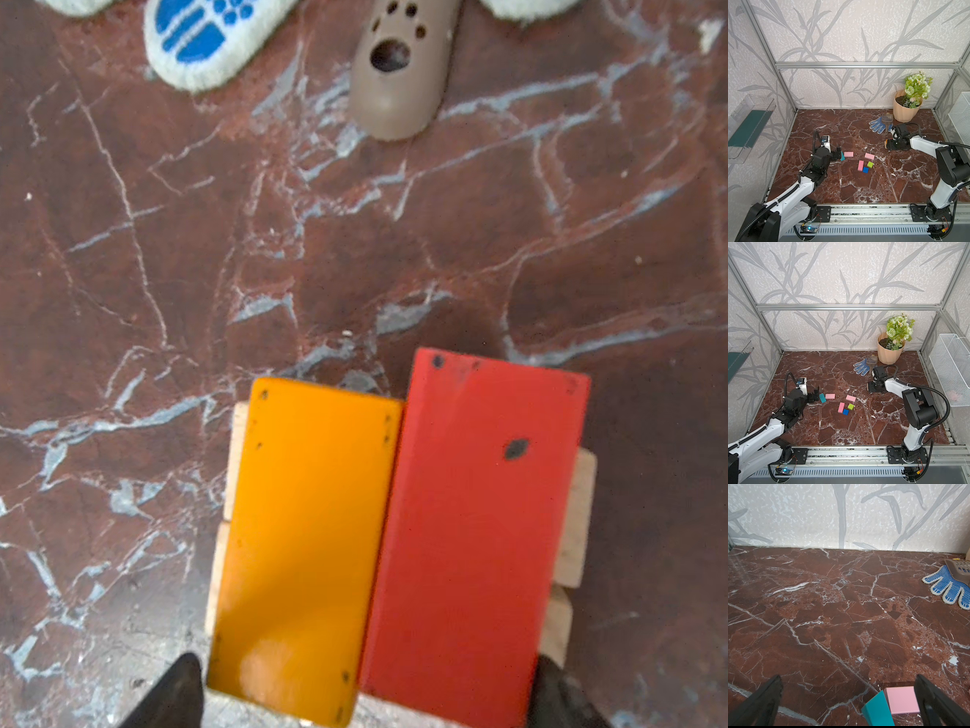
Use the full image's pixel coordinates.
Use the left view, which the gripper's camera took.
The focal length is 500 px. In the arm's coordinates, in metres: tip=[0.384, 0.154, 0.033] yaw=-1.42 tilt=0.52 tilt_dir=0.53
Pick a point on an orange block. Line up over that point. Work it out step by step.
Orange block: at (304, 551)
Where the gripper would land: (352, 677)
Gap right in the picture ≈ -0.009 m
Gap up in the picture ≈ 0.023 m
Picture right, in the arm's axes = (cos(yaw), sin(yaw)) = (cos(-1.42), sin(-1.42)) = (0.150, -0.989)
Picture up, in the arm's axes = (-sin(yaw), cos(yaw)) = (0.989, 0.150)
Move = gap right × picture right + gap up × picture up = -0.009 × (0.150, -0.989) + 0.023 × (0.989, 0.150) = (0.021, 0.012) m
Goal = tip + move = (0.384, 0.154) + (0.021, 0.012) = (0.405, 0.166) m
Distance to move = √(0.021² + 0.012²) = 0.024 m
Already lined up (within 0.02 m)? 0.024 ≥ 0.02, so no
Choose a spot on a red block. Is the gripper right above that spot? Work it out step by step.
Red block: at (472, 544)
Where the gripper would land: (352, 677)
Gap right in the picture ≈ 0.021 m
Gap up in the picture ≈ 0.025 m
Picture right, in the arm's axes = (cos(yaw), sin(yaw)) = (cos(-1.42), sin(-1.42)) = (0.150, -0.989)
Picture up, in the arm's axes = (-sin(yaw), cos(yaw)) = (0.989, 0.150)
Move = gap right × picture right + gap up × picture up = 0.021 × (0.150, -0.989) + 0.025 × (0.989, 0.150) = (0.028, -0.017) m
Goal = tip + move = (0.384, 0.154) + (0.028, -0.017) = (0.412, 0.137) m
Distance to move = √(0.028² + (-0.017)²) = 0.033 m
Lined up (within 0.02 m)? 0.033 ≥ 0.02, so no
